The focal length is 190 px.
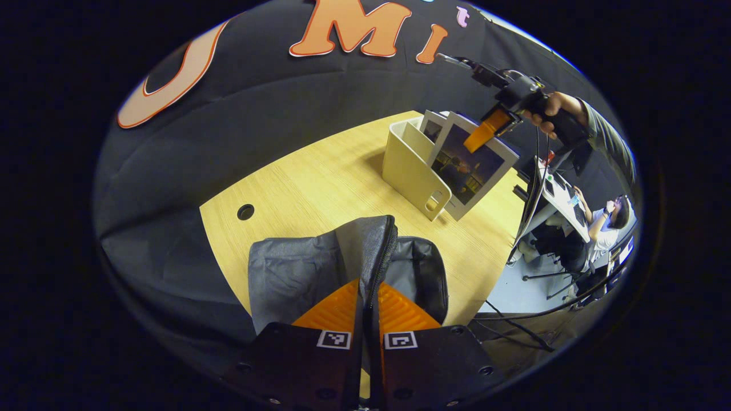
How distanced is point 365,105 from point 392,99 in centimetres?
16.5

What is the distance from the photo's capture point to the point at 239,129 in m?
0.359

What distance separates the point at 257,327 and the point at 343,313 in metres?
0.314

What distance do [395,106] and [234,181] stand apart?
784mm

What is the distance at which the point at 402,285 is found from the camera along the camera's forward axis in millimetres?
350

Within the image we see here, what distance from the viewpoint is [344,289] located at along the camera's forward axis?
118mm

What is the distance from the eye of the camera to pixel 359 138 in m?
0.699

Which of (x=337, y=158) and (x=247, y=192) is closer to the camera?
(x=247, y=192)

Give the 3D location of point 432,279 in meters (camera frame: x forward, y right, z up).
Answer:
(0.323, 0.136, -0.158)

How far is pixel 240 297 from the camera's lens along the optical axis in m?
0.297

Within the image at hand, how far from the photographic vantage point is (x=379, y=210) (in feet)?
1.607

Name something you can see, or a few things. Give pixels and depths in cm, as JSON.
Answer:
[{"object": "pale wooden table", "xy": [320, 183], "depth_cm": 53.1}, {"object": "bag", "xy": [377, 252], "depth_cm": 14.3}, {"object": "cream plastic slotted bookshelf", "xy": [407, 165], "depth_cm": 44.2}]

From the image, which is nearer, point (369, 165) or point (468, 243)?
point (468, 243)

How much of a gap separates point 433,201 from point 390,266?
23.2cm

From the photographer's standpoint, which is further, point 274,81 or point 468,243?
point 468,243

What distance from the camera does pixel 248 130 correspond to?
38.7 cm

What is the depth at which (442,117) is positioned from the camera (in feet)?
1.301

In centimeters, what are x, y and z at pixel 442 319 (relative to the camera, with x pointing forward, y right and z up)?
(26.8, 15.3, -24.0)
